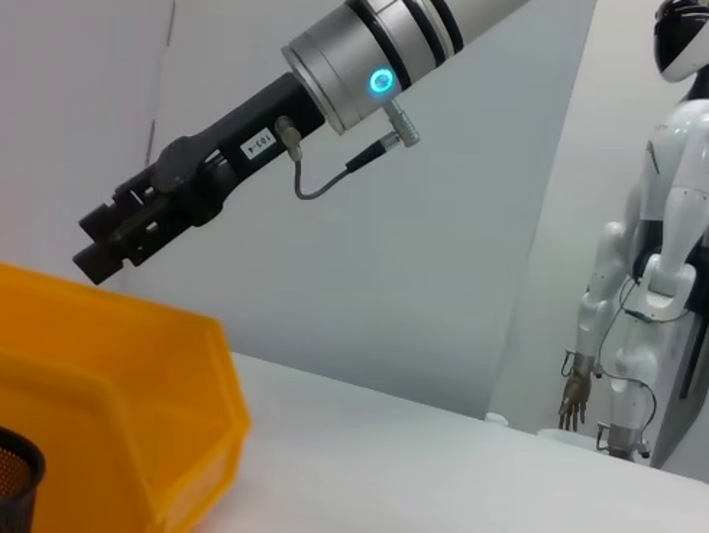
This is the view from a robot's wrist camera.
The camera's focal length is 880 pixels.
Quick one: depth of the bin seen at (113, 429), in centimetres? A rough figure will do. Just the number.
42
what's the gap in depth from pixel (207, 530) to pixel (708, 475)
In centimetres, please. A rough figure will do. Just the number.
147
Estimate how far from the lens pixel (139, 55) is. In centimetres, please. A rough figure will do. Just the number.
84
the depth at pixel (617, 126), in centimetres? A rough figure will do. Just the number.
260
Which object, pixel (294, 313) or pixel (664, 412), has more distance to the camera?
pixel (664, 412)
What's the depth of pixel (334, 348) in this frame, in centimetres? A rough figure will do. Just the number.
92
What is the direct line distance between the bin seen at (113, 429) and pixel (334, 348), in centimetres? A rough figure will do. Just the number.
51
